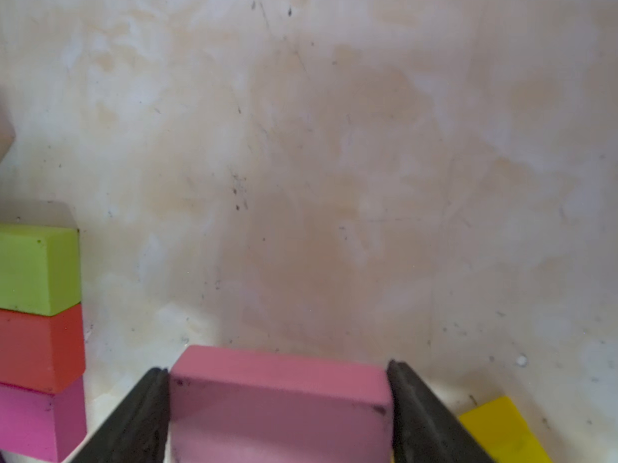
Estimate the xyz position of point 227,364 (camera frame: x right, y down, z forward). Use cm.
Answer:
(-2.4, 3.5, 9.9)

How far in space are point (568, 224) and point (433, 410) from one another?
0.215 feet

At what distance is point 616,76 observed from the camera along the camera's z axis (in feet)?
0.317

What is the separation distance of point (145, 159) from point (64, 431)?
11.2cm

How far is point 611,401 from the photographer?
0.113m

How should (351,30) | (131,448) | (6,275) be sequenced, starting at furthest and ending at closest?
(6,275), (351,30), (131,448)

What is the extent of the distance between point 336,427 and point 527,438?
5.3 centimetres

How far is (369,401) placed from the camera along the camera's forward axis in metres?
0.091

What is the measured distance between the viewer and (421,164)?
4.25 inches

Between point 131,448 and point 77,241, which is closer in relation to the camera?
point 131,448

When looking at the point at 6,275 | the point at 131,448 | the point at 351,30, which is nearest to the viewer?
the point at 131,448

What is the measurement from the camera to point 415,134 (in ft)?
0.349

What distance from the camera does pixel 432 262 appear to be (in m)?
0.113

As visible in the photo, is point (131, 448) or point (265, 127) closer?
point (131, 448)

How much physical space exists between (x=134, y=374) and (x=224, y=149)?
0.097m

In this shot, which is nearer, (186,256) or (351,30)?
(351,30)

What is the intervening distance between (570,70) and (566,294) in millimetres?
60

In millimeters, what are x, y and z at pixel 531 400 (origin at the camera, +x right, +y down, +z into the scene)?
(67, 47, 116)

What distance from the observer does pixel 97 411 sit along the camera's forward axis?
148mm

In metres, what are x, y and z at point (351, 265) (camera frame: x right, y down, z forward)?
(0.014, 0.010, 0.117)

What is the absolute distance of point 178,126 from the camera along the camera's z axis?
118 mm

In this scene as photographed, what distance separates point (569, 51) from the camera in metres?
0.097

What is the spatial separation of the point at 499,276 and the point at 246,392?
3.21 inches
